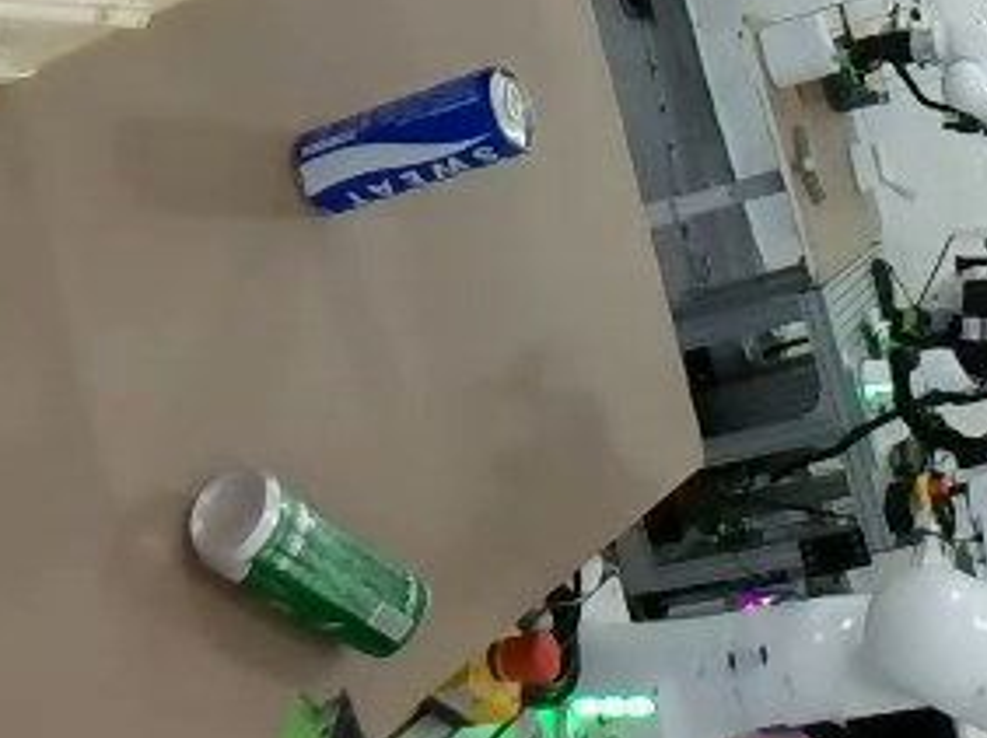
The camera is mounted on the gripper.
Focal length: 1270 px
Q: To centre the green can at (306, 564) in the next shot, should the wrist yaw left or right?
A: left
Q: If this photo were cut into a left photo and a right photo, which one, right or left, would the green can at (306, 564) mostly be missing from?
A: right
